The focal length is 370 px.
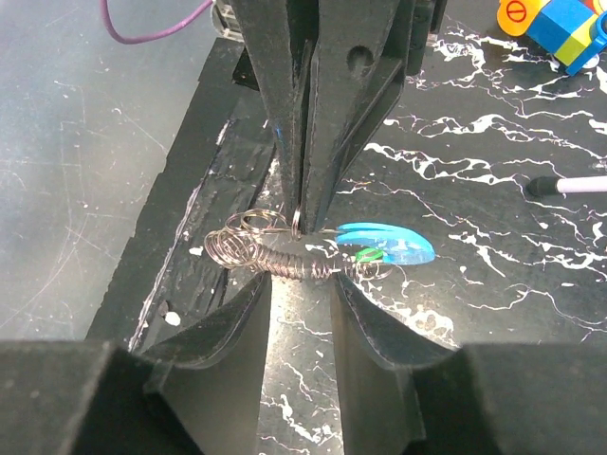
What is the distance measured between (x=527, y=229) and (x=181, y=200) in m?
0.367

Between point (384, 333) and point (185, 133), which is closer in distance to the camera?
point (384, 333)

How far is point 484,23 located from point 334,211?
0.911 ft

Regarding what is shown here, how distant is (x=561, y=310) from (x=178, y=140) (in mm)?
441

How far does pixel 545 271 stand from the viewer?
354mm

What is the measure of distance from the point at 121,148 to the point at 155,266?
15.7cm

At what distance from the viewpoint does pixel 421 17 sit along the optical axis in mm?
125

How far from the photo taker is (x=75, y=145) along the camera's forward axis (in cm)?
46.1

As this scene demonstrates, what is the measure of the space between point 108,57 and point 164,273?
30.4 cm

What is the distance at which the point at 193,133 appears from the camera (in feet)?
1.444

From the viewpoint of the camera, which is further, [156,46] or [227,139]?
[156,46]

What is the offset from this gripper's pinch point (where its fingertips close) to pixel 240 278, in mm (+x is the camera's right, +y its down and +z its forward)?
(-67, 31, 253)

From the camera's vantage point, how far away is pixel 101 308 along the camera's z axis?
409 mm

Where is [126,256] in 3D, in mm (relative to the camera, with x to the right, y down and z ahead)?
(-201, 28, 418)

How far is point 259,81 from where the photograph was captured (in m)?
0.124

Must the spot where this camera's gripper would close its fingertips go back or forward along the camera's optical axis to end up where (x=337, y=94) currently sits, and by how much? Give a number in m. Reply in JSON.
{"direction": "back", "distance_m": 0.032}

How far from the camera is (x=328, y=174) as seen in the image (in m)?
0.140

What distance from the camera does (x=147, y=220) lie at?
0.424m

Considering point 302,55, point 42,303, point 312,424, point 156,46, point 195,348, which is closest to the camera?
point 195,348

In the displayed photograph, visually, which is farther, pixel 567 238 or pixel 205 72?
pixel 205 72

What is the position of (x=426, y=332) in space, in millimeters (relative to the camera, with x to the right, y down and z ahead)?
(118, 97, 358)

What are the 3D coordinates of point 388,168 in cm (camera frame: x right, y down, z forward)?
(9.0, -6.7, 39.8)

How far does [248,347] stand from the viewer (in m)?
0.088

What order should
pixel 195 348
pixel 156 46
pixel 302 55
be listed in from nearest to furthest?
pixel 195 348 → pixel 302 55 → pixel 156 46

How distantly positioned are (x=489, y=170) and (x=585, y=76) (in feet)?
0.480

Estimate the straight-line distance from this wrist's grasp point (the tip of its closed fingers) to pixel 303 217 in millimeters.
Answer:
27

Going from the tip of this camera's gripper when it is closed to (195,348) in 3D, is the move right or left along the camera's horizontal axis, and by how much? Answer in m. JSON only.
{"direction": "left", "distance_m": 0.020}
